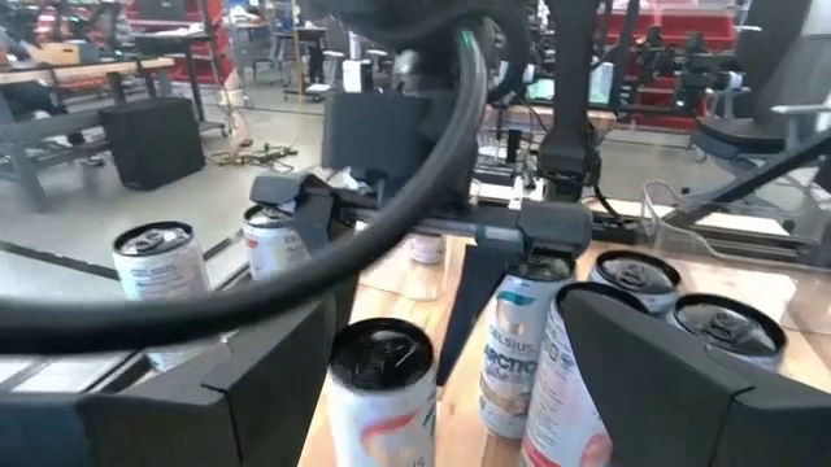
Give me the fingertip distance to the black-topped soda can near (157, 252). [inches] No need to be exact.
11 inches
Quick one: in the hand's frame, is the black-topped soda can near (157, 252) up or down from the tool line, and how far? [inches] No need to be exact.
down 2 inches
